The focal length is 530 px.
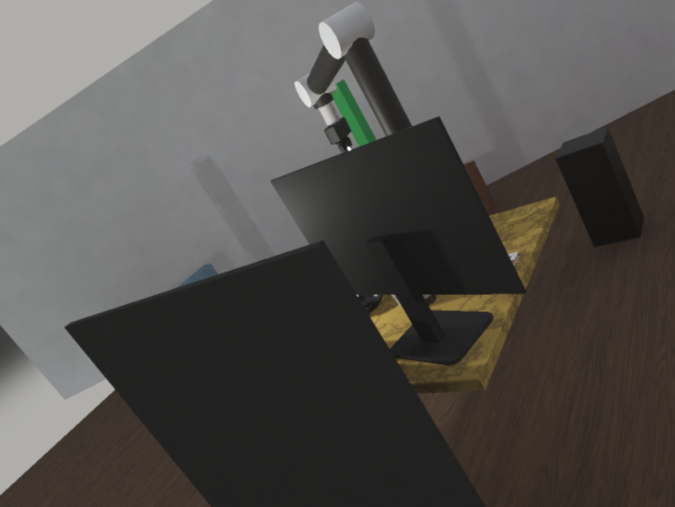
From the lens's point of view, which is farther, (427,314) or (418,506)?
(427,314)

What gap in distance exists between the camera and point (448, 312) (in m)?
1.270

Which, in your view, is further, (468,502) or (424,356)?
(424,356)

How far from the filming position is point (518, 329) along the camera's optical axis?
2.672 metres

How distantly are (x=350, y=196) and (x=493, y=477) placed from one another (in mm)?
1373

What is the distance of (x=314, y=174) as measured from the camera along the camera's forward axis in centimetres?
116.6

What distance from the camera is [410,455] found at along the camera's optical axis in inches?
35.85

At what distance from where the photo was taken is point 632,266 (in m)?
2.623

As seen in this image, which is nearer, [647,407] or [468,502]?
[468,502]

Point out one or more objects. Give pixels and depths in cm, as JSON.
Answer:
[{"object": "monitor", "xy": [407, 233], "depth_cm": 106.9}]

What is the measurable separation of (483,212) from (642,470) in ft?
4.267

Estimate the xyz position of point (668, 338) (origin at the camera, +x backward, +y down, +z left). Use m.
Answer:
(-2.099, 0.334, -1.302)

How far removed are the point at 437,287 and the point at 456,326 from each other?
0.141 metres

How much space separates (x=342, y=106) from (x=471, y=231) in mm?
1887

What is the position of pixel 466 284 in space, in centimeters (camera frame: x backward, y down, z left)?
(-103.7, 6.1, -25.1)

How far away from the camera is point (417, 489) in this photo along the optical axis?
958mm

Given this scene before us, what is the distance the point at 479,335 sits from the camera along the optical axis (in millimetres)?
1127

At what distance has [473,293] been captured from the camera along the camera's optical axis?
1.039 metres
